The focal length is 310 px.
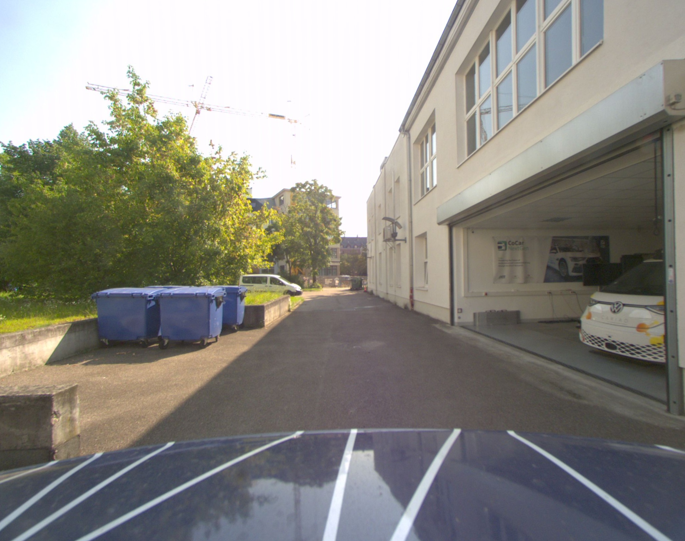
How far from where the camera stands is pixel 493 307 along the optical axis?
9.40 m

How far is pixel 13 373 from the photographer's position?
520 cm

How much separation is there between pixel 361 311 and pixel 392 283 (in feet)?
13.2

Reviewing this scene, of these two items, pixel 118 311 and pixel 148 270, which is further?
pixel 148 270

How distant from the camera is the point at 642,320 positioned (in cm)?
452

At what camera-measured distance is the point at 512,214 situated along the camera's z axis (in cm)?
671

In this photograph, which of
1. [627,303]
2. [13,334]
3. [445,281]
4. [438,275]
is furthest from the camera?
[438,275]

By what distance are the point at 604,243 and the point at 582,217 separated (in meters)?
3.81

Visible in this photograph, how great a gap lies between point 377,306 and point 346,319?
5.50 m

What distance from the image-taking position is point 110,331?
22.3 ft

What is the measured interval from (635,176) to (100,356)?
33.5 feet

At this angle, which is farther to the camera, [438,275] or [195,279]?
[195,279]

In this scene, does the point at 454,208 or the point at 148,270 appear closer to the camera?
the point at 454,208

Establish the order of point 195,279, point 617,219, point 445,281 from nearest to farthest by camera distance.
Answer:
1. point 617,219
2. point 445,281
3. point 195,279

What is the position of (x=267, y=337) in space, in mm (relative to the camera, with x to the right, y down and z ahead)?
(-2105, 1914, 8741)

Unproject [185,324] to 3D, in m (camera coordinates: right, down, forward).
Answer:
(-3.37, 1.17, 6.73)

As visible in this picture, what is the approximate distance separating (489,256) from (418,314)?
465 centimetres

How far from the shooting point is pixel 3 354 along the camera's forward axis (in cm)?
505

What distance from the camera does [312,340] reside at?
8.32m

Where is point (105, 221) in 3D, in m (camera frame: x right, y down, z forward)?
(-7.78, -1.60, 10.46)

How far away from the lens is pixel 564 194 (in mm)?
5101

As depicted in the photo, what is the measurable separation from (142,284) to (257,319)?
165 inches

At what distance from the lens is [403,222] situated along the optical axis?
1480 cm
